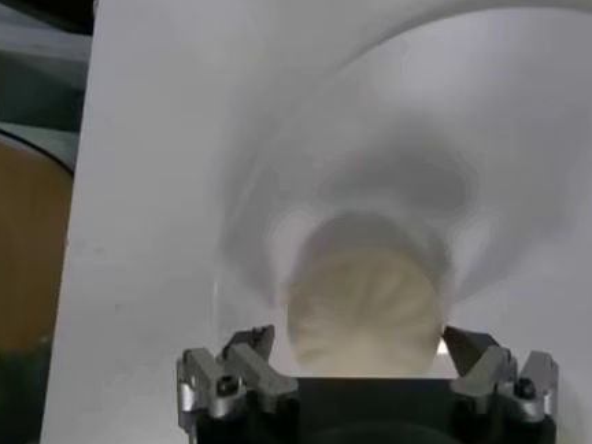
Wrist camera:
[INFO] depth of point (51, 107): 33.9 in
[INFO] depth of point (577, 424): 9.2 in
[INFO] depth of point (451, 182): 9.5 in
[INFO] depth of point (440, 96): 9.1 in
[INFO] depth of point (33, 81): 33.9 in
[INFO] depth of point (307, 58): 10.1 in
